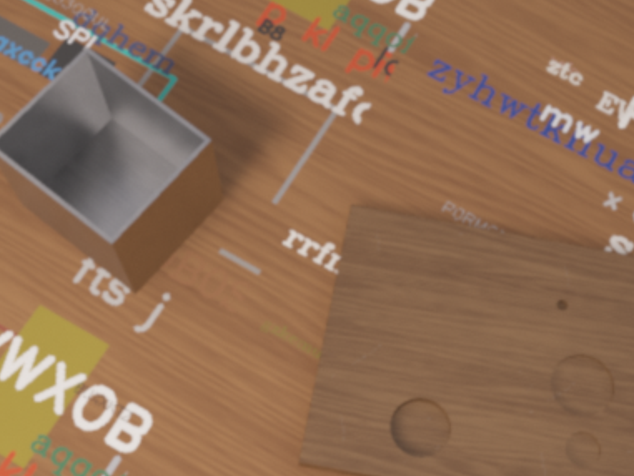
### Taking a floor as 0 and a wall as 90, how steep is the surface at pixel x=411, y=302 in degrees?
0

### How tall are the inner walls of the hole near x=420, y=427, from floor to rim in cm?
0.8

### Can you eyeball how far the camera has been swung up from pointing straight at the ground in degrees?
23

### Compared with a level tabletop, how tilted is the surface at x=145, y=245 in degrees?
90

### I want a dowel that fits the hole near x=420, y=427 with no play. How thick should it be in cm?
3.3

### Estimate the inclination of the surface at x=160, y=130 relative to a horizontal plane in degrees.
90

